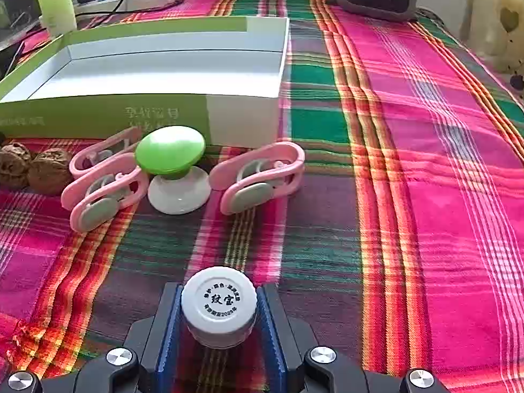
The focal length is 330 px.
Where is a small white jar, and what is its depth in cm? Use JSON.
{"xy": [218, 304], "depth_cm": 11.0}
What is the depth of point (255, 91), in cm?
23.0
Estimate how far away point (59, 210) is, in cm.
17.3
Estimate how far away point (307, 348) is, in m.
0.082
